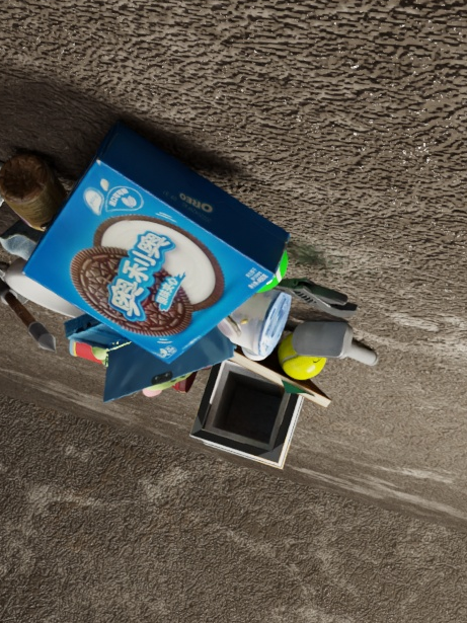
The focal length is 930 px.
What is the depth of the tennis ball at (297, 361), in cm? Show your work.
Edges: (278, 345), (317, 375)
True size parallel to the image plane: about 6.7 cm
Size in pixels = sqrt((317 - 278)^2 + (375 - 345)^2) = 49 px
Distance = focal length * true size / size in pixels = 930 * 6.7 / 49 = 127.2 cm
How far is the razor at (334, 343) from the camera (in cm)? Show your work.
Edges: (291, 341), (377, 354)
True size parallel to the image plane: about 11.4 cm
Size in pixels = sqrt((377 - 291)^2 + (354 - 341)^2) = 87 px
Distance = focal length * true size / size in pixels = 930 * 11.4 / 87 = 121.9 cm
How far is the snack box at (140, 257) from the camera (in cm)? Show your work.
Edges: (85, 171), (265, 284)
True size parallel to the image plane: about 21.3 cm
Size in pixels = sqrt((265 - 85)^2 + (284 - 171)^2) = 213 px
Distance = focal length * true size / size in pixels = 930 * 21.3 / 213 = 93.0 cm
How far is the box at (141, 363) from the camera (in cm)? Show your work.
Edges: (65, 337), (233, 353)
True size parallel to the image plane: about 22.0 cm
Size in pixels = sqrt((233 - 65)^2 + (353 - 337)^2) = 169 px
Distance = focal length * true size / size in pixels = 930 * 22.0 / 169 = 121.1 cm
